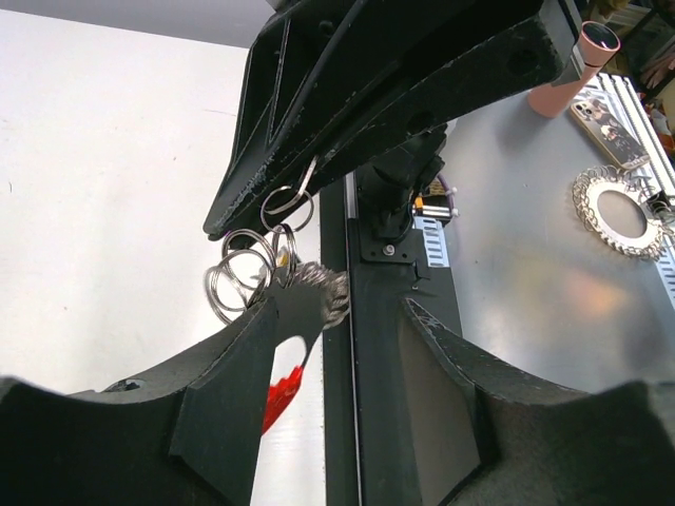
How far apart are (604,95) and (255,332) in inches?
35.40

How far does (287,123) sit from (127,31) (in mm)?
598

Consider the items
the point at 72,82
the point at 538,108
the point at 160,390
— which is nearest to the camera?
the point at 160,390

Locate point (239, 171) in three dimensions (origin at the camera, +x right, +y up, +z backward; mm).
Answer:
(-36, 32, -150)

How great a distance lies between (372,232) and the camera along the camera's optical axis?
50.9cm

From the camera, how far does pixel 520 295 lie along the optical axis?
0.528 m

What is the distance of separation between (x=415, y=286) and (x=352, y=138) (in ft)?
1.245

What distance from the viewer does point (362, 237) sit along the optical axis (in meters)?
0.503

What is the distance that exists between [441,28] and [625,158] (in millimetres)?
722

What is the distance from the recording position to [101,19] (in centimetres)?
59.2

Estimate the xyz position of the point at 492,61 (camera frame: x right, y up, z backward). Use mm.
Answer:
(43, 55, -115)

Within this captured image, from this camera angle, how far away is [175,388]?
0.235ft

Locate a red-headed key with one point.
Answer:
(280, 385)

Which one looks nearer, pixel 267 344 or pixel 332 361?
pixel 267 344

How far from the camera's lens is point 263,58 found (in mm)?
159

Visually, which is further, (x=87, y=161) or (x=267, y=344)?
(x=87, y=161)

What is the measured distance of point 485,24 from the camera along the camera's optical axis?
0.365 feet

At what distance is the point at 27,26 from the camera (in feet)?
1.781
